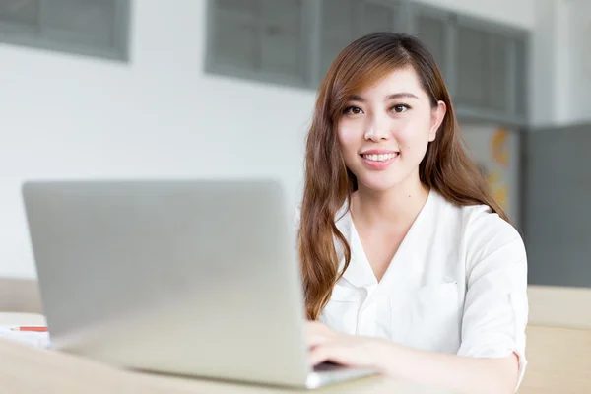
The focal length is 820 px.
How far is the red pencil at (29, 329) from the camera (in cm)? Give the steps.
Edge pixels: (11, 328), (47, 329)
Actual span across the view ≈ 6.0 cm
Apparent span = √((47 − 11)² + (329 − 328)²) = 36 px
Distance from the camera = focal length × actual span ÷ apparent span = 820 × 6.0 ÷ 36 = 136.7 cm
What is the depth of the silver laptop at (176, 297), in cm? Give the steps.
Edge pixels: (23, 186), (373, 372)
Actual span across the view ≈ 41.1 cm
Apparent span = √((373 − 23)² + (372 − 186)²) = 396 px
Distance from the camera = focal length × actual span ÷ apparent span = 820 × 41.1 ÷ 396 = 85.1 cm
